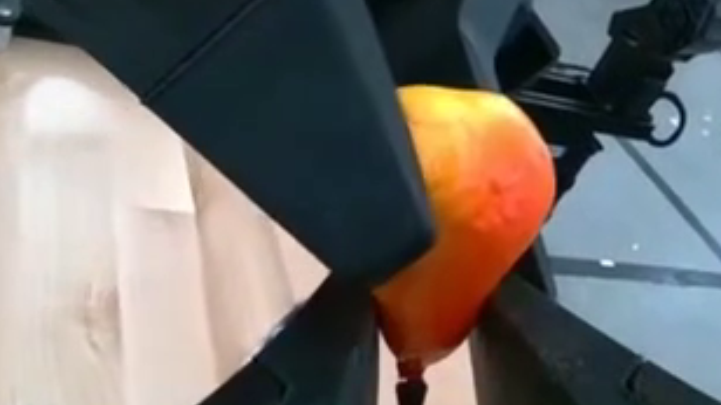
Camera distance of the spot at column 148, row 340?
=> It's roughly 34.9 cm from the lens.
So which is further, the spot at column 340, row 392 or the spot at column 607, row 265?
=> Looks like the spot at column 607, row 265.
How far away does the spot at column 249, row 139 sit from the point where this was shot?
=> Approximately 8.6 cm.
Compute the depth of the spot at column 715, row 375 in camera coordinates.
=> Somewhere near 193.3 cm.
